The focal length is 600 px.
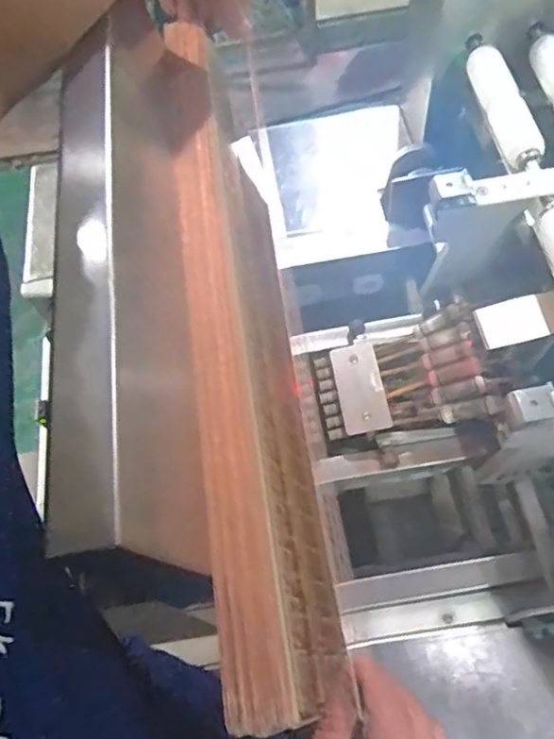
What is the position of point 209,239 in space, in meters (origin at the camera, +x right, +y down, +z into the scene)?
(-0.054, -0.105, 0.482)

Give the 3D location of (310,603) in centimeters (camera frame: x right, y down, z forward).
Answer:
(2.7, 19.3, 49.6)

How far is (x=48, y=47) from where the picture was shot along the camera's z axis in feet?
1.34

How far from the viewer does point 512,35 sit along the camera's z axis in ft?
2.56

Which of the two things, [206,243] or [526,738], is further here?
[526,738]

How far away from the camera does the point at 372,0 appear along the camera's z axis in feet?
7.65

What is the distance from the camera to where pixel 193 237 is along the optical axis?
47.8cm

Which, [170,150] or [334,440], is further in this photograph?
[334,440]

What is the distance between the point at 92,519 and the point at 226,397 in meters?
0.16

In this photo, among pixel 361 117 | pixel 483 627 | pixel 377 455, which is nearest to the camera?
pixel 483 627

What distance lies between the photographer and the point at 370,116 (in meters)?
1.01

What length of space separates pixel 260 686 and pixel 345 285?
2.164 feet

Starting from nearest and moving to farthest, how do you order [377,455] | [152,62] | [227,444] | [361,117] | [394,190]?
[227,444] < [152,62] < [377,455] < [394,190] < [361,117]

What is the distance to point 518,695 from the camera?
0.62 meters

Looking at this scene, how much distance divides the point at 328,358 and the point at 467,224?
0.23m

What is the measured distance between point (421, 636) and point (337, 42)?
6.842 ft

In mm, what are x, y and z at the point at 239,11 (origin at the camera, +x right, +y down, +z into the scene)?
(-35, -335, 560)

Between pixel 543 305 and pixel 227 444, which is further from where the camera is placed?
pixel 543 305

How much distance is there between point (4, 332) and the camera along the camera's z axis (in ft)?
1.20

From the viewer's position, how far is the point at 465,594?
0.66 meters

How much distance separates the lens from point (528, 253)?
2.426 feet

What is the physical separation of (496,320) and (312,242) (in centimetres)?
34.3

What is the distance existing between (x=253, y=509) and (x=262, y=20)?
7.664ft
